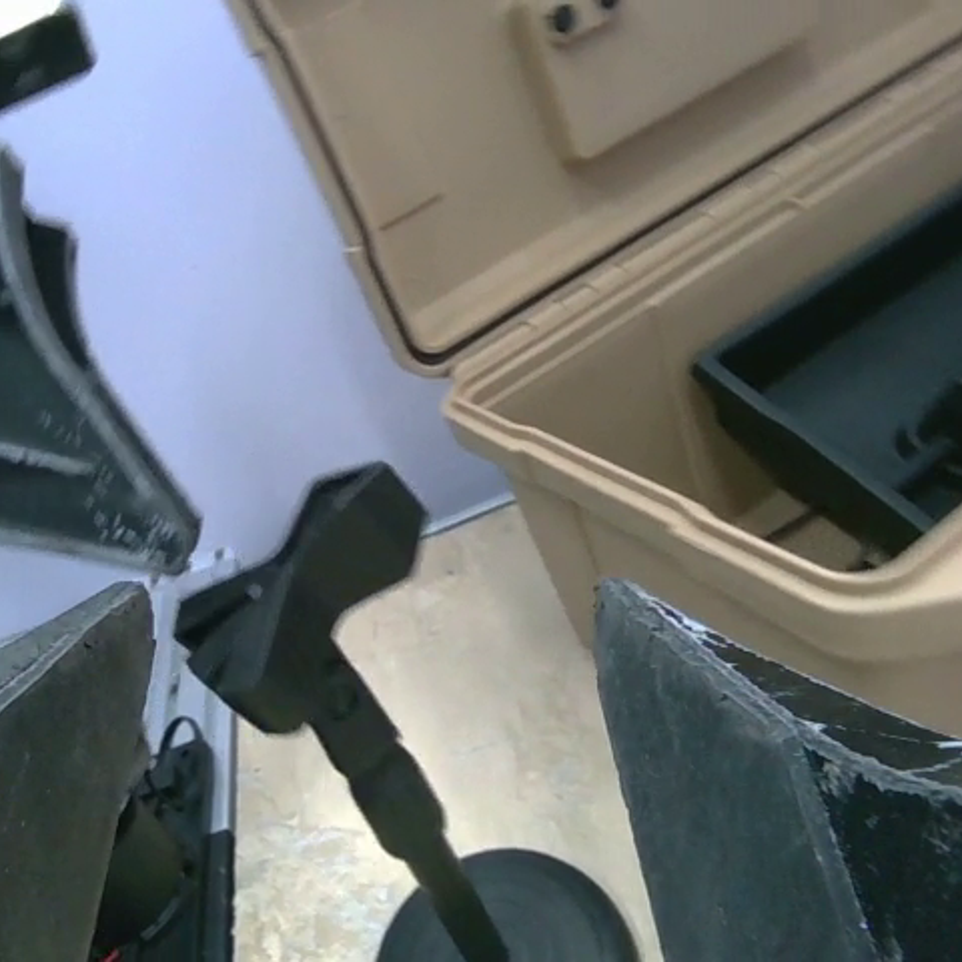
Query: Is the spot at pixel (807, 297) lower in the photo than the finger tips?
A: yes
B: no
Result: B
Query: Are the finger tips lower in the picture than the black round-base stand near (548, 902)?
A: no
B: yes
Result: A
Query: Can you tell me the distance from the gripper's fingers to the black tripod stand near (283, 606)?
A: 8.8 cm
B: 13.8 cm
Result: A
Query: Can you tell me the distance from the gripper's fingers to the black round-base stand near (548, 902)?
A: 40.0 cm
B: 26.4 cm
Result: B
